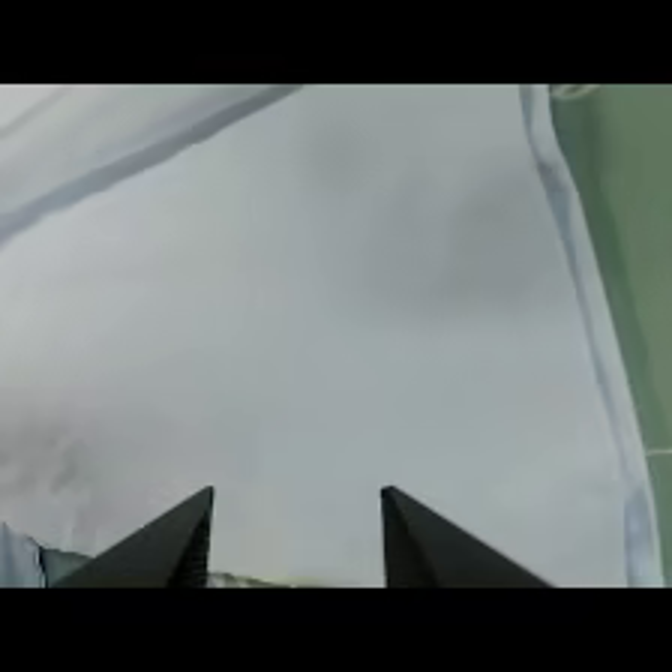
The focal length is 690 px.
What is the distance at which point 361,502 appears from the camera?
0.299 meters

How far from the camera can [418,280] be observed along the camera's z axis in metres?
0.261

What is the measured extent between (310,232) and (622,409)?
0.456ft

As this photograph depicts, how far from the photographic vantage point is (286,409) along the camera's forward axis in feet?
1.047

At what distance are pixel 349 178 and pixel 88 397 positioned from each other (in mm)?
232

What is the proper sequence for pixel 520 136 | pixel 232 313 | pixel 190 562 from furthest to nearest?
pixel 232 313 > pixel 520 136 > pixel 190 562

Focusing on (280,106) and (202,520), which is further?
(280,106)

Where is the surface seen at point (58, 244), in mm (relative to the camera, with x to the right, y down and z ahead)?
(-139, -77, 410)

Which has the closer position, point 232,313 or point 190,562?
point 190,562

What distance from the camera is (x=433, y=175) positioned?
24.8 cm

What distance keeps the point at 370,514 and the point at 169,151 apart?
0.644 feet

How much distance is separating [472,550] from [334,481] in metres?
0.161

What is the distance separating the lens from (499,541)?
260mm

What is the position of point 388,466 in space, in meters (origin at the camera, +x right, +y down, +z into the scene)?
(0.040, 0.039, 0.288)

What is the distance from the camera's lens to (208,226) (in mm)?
328

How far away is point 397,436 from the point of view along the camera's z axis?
28.2cm

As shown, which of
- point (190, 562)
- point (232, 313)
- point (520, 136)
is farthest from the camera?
point (232, 313)

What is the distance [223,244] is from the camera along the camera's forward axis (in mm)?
324

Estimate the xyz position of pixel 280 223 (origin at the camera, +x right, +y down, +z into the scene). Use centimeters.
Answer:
(-0.5, -6.5, 30.0)

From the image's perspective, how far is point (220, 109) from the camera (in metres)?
0.307

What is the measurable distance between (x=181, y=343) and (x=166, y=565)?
0.223 m

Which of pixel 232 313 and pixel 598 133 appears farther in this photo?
pixel 232 313

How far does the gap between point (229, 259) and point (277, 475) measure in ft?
0.346
